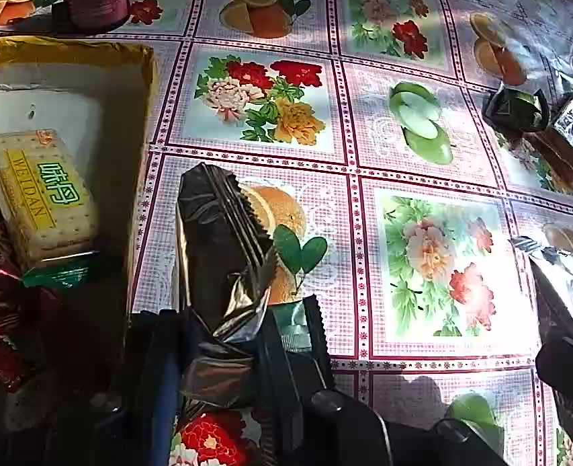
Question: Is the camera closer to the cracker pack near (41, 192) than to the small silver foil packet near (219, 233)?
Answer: no

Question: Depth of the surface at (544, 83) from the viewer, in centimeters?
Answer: approximately 36.1 centimeters

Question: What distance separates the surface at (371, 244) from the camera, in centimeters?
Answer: approximately 24.1 centimeters

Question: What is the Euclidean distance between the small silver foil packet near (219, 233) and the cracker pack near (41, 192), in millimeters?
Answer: approximately 126 millimeters

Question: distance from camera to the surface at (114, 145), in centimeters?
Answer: approximately 23.9 centimeters

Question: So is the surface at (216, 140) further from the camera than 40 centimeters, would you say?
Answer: no

